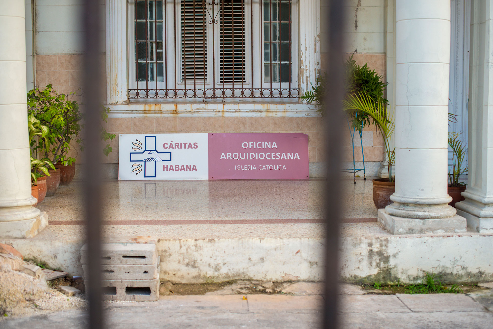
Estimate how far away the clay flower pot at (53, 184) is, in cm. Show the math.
Edges: (53, 169), (52, 196)
Physical span ≈ 34.5 cm
Span in pixels = √((53 − 52)² + (196 − 169)²) = 27 px
Focal length ≈ 420 px
Depth = focal length × physical span / span in pixels = 420 × 34.5 / 27 = 536.7 cm
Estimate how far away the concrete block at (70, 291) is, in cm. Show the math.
Edges: (57, 289), (81, 291)
Physical span ≈ 18.1 cm
Span in pixels = √((81 − 57)² + (291 − 289)²) = 24 px
Depth = focal length × physical span / span in pixels = 420 × 18.1 / 24 = 316.8 cm
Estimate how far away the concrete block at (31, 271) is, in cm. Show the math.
Edges: (23, 266), (41, 272)
Physical span ≈ 14.6 cm
Span in pixels = √((41 − 23)² + (272 − 266)²) = 19 px
Depth = focal length × physical span / span in pixels = 420 × 14.6 / 19 = 322.7 cm
